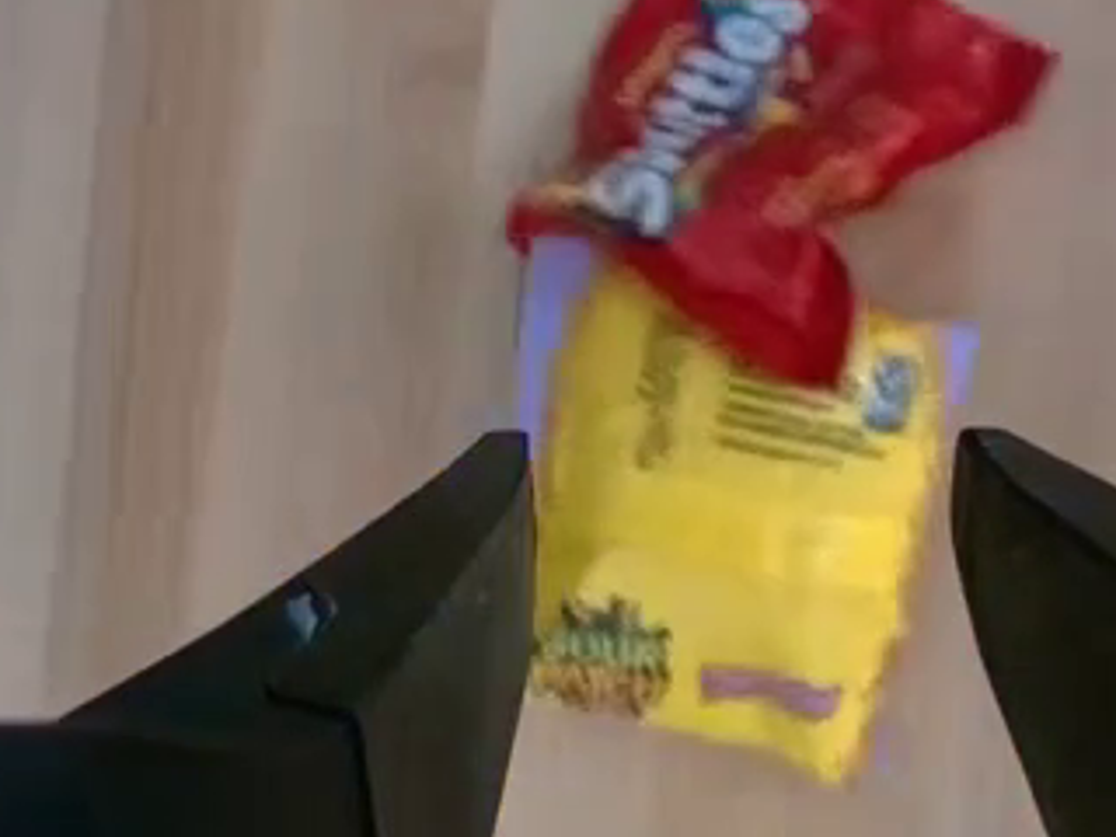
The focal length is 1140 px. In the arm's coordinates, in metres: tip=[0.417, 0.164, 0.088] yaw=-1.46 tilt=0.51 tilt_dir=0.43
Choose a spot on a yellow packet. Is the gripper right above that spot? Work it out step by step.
Yellow packet: at (727, 517)
Spot straight below the gripper: (813, 472)
Error right in the image ≈ -0.014 m
Error up in the image ≈ -0.008 m
Image right, in the arm's axes = (cos(yaw), sin(yaw)) = (cos(-1.46), sin(-1.46)) = (0.111, -0.994)
Image up, in the arm's axes = (-sin(yaw), cos(yaw)) = (0.994, 0.111)
Move = error right * image right + error up * image up = -0.014 * (0.111, -0.994) + (-0.008) * (0.994, 0.111) = (-0.010, 0.013) m
Goal = tip + move = (0.417, 0.164) + (-0.010, 0.013) = (0.407, 0.177) m
Length of the move = sqrt((-0.010)^2 + 0.013^2) = 0.016 m
Lined up (within 0.02 m)? 0.016 < 0.02, so yes
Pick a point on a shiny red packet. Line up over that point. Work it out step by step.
Shiny red packet: at (779, 113)
Spot straight below the gripper: (813, 472)
Error right in the image ≈ -0.006 m
Error up in the image ≈ 0.058 m
Image right, in the arm's axes = (cos(yaw), sin(yaw)) = (cos(-1.46), sin(-1.46)) = (0.111, -0.994)
Image up, in the arm's axes = (-sin(yaw), cos(yaw)) = (0.994, 0.111)
Move = error right * image right + error up * image up = -0.006 * (0.111, -0.994) + 0.058 * (0.994, 0.111) = (0.057, 0.012) m
Goal = tip + move = (0.417, 0.164) + (0.057, 0.012) = (0.474, 0.176) m
Length of the move = sqrt(0.057^2 + 0.012^2) = 0.058 m
Lined up before moving (within 0.02 m)? 0.058 >= 0.02, so no
